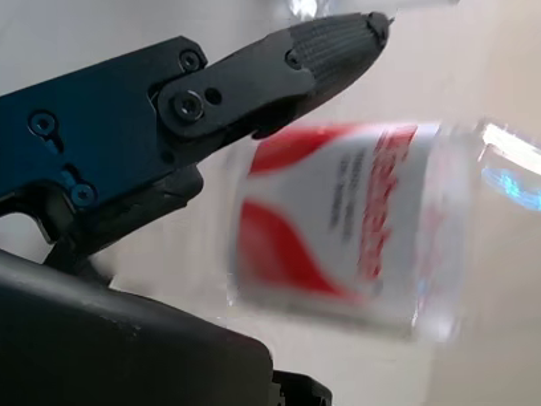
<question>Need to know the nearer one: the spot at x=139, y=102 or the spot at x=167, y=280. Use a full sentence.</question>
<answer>The spot at x=139, y=102 and the spot at x=167, y=280 differ in depth, and the closer of them is the spot at x=139, y=102.</answer>
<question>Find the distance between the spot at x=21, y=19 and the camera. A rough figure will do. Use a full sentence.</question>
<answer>The image puts the spot at x=21, y=19 at a depth of 141 mm.</answer>
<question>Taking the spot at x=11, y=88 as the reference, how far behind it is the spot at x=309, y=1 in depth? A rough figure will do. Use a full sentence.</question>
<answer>The difference in camera distance, the spot at x=309, y=1 minus the spot at x=11, y=88, is 153 mm.</answer>
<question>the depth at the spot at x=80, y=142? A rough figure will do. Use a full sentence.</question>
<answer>The image puts the spot at x=80, y=142 at a depth of 74 mm.</answer>
